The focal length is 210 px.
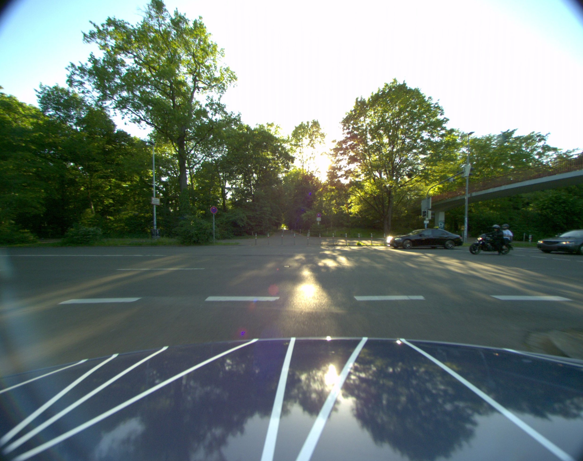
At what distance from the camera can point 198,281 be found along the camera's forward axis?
248 inches

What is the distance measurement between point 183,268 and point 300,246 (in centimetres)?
912

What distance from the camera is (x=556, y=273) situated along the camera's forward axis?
23.2 feet

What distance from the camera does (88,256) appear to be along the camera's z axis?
10.7 m

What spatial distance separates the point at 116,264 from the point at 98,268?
790 mm

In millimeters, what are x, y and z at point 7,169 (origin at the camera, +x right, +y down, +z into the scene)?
(-21816, -4692, 16583)

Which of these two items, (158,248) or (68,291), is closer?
(68,291)

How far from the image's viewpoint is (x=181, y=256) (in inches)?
439

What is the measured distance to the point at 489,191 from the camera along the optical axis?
23074 mm

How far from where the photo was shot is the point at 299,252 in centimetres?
1304

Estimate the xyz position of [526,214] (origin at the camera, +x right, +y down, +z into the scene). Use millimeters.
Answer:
(25837, -1746, 23181)

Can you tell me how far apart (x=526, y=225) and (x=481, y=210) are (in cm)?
1013

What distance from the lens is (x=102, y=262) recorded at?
30.7 feet

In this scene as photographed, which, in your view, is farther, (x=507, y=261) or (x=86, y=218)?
(x=86, y=218)

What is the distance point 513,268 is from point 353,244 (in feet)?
34.7

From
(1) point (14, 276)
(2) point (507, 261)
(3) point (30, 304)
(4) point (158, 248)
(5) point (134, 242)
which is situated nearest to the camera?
(3) point (30, 304)

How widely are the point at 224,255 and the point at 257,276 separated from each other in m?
5.42

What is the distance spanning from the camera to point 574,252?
12.3 m

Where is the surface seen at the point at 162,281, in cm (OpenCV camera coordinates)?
(-380, 151, 630)

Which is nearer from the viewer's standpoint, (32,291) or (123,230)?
(32,291)

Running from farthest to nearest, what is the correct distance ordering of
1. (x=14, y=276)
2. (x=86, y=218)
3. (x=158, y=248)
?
(x=86, y=218) > (x=158, y=248) > (x=14, y=276)

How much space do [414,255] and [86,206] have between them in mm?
36289

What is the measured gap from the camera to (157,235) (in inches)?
725
